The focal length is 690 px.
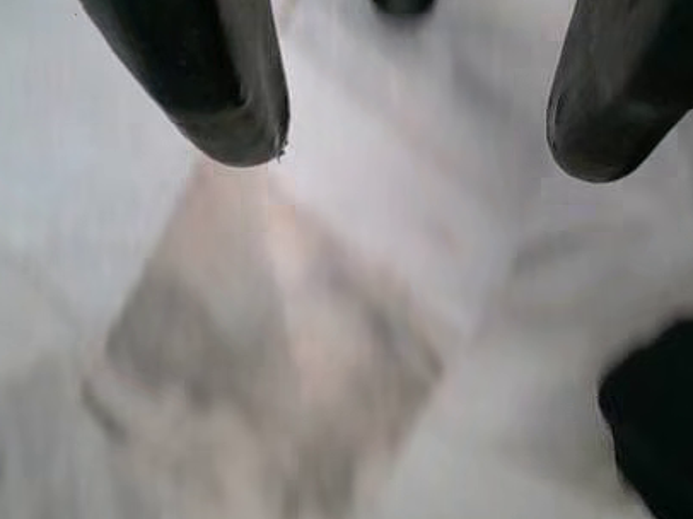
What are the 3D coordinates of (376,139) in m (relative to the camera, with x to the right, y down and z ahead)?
(0.028, -0.110, 0.625)

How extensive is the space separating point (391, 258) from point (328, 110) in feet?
0.49

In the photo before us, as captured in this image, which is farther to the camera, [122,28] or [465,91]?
[465,91]

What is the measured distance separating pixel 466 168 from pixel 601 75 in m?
0.56

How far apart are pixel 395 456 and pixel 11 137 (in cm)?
45.3

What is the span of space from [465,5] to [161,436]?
48.1 centimetres

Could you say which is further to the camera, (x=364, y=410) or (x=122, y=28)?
(x=364, y=410)

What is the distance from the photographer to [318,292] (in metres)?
0.65

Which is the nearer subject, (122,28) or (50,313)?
(122,28)

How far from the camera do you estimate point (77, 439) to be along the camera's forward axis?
2.192 feet

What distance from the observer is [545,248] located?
25.31 inches

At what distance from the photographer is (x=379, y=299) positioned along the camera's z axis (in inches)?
25.61

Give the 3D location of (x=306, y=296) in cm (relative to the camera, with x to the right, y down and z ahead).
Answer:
(-3.6, 3.3, 65.0)

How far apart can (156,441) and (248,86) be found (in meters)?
0.64

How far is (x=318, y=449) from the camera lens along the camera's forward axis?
2.197 ft

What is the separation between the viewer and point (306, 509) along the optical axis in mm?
676

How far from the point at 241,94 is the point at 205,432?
62.9 centimetres

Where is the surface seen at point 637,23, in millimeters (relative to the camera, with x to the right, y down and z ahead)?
(28, -23, 64)

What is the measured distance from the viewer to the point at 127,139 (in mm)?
627

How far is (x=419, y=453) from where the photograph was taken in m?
0.67

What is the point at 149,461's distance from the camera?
2.199 feet
